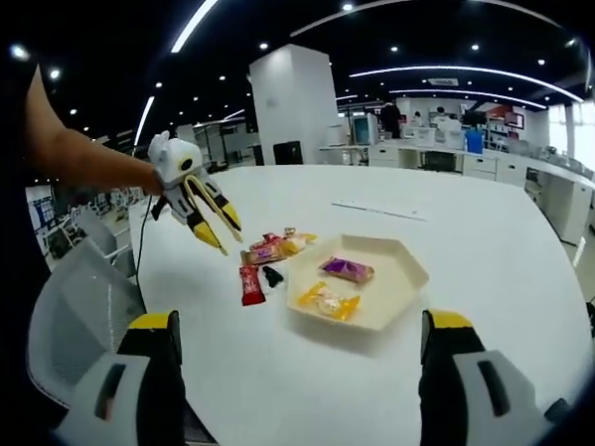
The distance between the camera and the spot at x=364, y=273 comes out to 0.3 m.
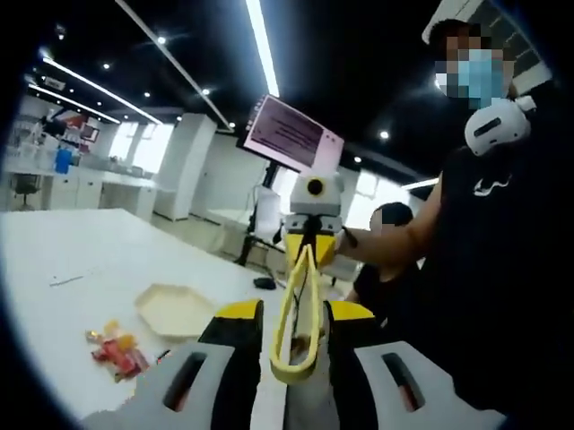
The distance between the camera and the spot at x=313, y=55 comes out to 1.7 m.
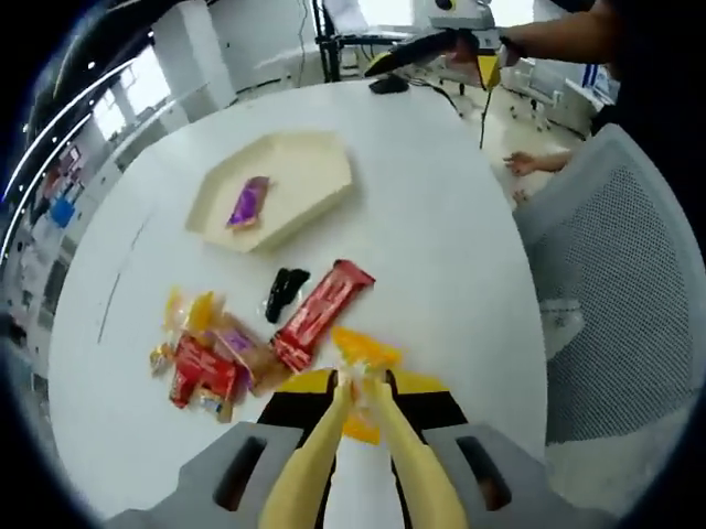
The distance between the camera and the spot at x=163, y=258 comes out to 0.2 m.
